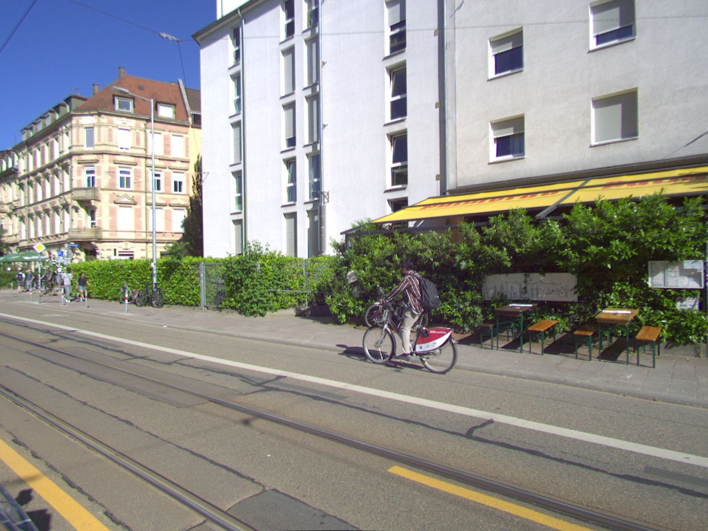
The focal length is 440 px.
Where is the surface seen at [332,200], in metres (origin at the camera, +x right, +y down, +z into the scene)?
(-0.97, -2.87, 20.09)

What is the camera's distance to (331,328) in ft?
36.5

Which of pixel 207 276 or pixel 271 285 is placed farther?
pixel 207 276

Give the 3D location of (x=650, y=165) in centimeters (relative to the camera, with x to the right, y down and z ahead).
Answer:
(795, -260, 1218)

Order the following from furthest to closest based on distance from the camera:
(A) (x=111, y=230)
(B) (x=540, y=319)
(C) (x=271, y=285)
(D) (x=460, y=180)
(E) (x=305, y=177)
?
(A) (x=111, y=230) > (E) (x=305, y=177) > (D) (x=460, y=180) > (C) (x=271, y=285) > (B) (x=540, y=319)

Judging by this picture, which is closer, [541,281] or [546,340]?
[546,340]

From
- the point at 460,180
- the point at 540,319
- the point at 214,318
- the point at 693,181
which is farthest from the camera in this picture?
the point at 460,180

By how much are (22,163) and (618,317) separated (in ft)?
198

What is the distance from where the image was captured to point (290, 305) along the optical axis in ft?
52.1

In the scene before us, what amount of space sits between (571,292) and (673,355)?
1.90m

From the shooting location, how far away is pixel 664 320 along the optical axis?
783 cm

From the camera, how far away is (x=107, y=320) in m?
13.9

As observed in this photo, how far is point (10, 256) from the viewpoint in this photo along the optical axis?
138ft

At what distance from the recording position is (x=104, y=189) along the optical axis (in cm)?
3891

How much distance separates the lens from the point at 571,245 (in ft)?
26.6

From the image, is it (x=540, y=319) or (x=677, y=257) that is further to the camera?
(x=540, y=319)

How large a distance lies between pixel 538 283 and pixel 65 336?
10294mm

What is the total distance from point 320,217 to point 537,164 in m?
9.22

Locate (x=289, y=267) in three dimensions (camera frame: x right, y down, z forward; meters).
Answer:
(-2.31, 0.08, 15.70)

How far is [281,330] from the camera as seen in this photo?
11.1 m

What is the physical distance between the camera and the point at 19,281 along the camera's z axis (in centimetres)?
3225

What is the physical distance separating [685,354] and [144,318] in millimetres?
14180

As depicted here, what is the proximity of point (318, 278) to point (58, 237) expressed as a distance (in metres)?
37.1
